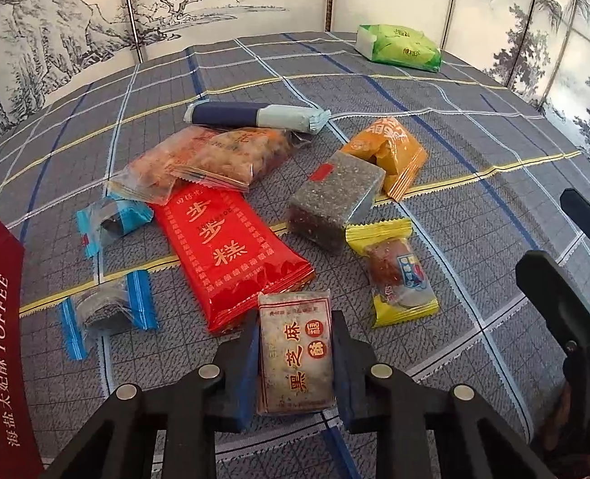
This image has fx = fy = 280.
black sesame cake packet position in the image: (x=295, y=349)
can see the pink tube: 0
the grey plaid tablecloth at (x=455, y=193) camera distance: 20 cm
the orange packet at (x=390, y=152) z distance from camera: 18 cm
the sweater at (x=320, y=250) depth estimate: can't see any sweater
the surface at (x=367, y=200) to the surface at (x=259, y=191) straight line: 7 cm
